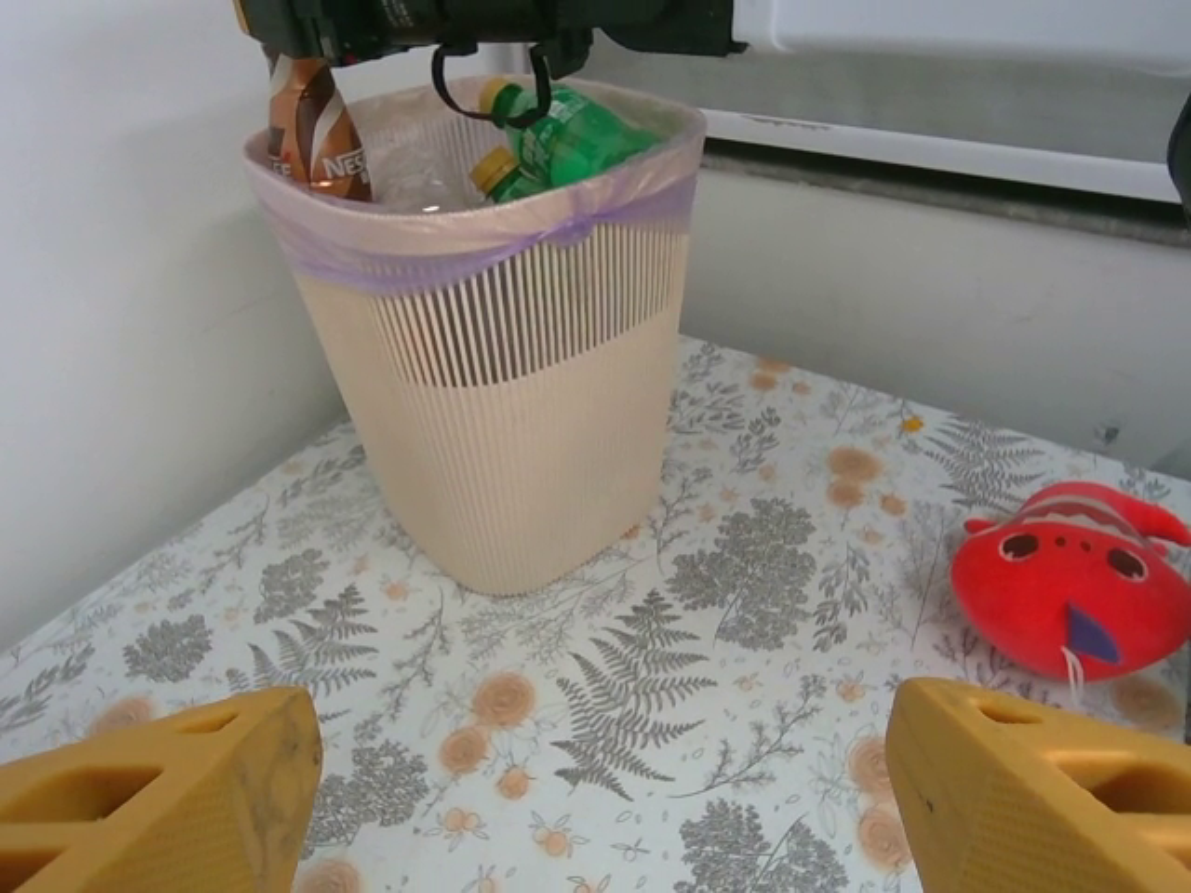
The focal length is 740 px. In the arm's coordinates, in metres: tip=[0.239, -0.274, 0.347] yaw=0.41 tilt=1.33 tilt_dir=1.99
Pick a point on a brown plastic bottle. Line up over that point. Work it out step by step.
Brown plastic bottle: pixel (311, 136)
Spot straight below the gripper: below the image
Offset right in the image ≈ -0.162 m
Offset up in the image ≈ 0.380 m
Image right, in the arm's axes = (cos(yaw), sin(yaw)) = (cos(0.41), sin(0.41)) = (0.917, 0.399)
Image up, in the arm's axes = (-sin(yaw), cos(yaw)) = (-0.399, 0.917)
Move = offset right × image right + offset up × image up = -0.162 × (0.917, 0.399) + 0.380 × (-0.399, 0.917) = (-0.300, 0.284) m
New position = tip + move = (0.239, -0.274) + (-0.300, 0.284) = (-0.061, 0.010) m
Distance to move = √((-0.300)² + 0.284²) = 0.413 m
Lined up already (within 0.02 m)? 0.413 ≥ 0.02, so no
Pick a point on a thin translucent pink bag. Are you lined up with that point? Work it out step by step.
Thin translucent pink bag: pixel (615, 196)
Spot straight below the gripper: below the image
Offset right in the image ≈ 0.008 m
Offset up in the image ≈ 0.324 m
Image right, in the arm's axes = (cos(yaw), sin(yaw)) = (cos(0.41), sin(0.41)) = (0.917, 0.399)
Image up, in the arm's axes = (-sin(yaw), cos(yaw)) = (-0.399, 0.917)
Move = offset right × image right + offset up × image up = 0.008 × (0.917, 0.399) + 0.324 × (-0.399, 0.917) = (-0.122, 0.300) m
New position = tip + move = (0.239, -0.274) + (-0.122, 0.300) = (0.117, 0.026) m
Distance to move = √((-0.122)² + 0.300²) = 0.324 m
Lined up (within 0.02 m)? 0.324 ≥ 0.02, so no
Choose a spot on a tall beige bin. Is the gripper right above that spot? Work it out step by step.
Tall beige bin: pixel (505, 412)
Spot straight below the gripper: below the image
Offset right in the image ≈ -0.061 m
Offset up in the image ≈ 0.291 m
Image right, in the arm's axes = (cos(yaw), sin(yaw)) = (cos(0.41), sin(0.41)) = (0.917, 0.399)
Image up, in the arm's axes = (-sin(yaw), cos(yaw)) = (-0.399, 0.917)
Move = offset right × image right + offset up × image up = -0.061 × (0.917, 0.399) + 0.291 × (-0.399, 0.917) = (-0.172, 0.243) m
New position = tip + move = (0.239, -0.274) + (-0.172, 0.243) = (0.067, -0.031) m
Distance to move = √((-0.172)² + 0.243²) = 0.298 m
Lined up (within 0.02 m)? 0.298 ≥ 0.02, so no
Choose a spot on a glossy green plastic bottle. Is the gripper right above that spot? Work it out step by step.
Glossy green plastic bottle: pixel (574, 136)
Spot straight below the gripper: below the image
Offset right in the image ≈ -0.016 m
Offset up in the image ≈ 0.441 m
Image right, in the arm's axes = (cos(yaw), sin(yaw)) = (cos(0.41), sin(0.41)) = (0.917, 0.399)
Image up, in the arm's axes = (-sin(yaw), cos(yaw)) = (-0.399, 0.917)
Move = offset right × image right + offset up × image up = -0.016 × (0.917, 0.399) + 0.441 × (-0.399, 0.917) = (-0.191, 0.398) m
New position = tip + move = (0.239, -0.274) + (-0.191, 0.398) = (0.048, 0.124) m
Distance to move = √((-0.191)² + 0.398²) = 0.441 m
Lined up (within 0.02 m)? 0.441 ≥ 0.02, so no
